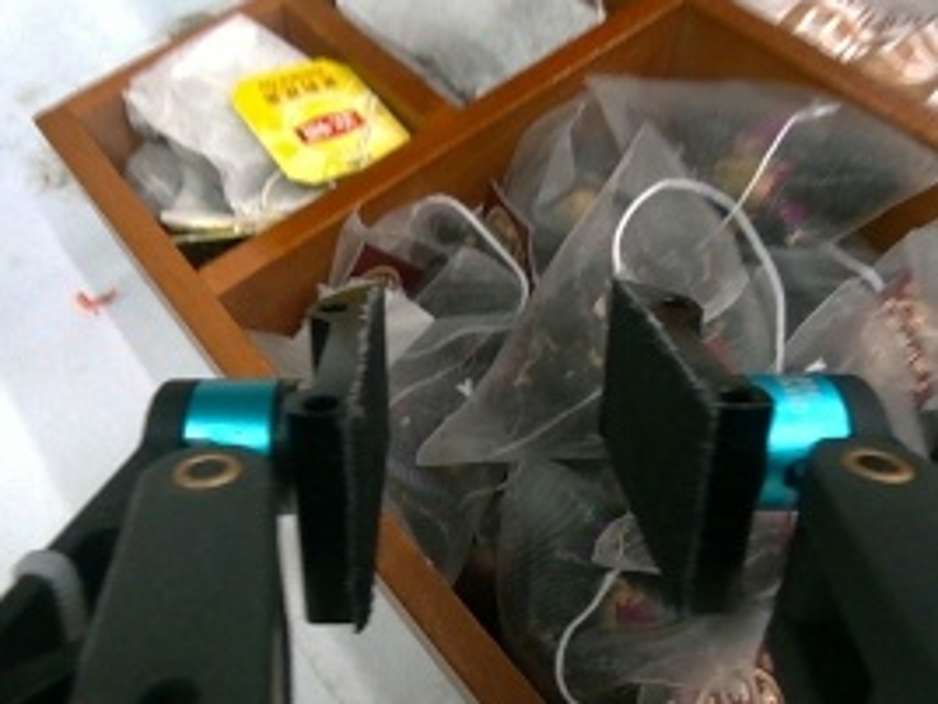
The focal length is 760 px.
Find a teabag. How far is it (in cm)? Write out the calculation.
Location: (796, 152)
Opposite edges: (590, 90), (890, 206)
Size in the image = √((890 - 590)² + (206 - 90)²) = 322 px
Actual size ≈ 6.0 cm
Distance from the camera = focal length · actual size / size in the image = 760 · 6.0 / 322 = 14.2 cm
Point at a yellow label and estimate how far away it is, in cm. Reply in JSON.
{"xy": [327, 131], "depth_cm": 15.1}
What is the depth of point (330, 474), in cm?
8.0
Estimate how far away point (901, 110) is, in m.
0.141
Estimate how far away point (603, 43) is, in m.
0.157
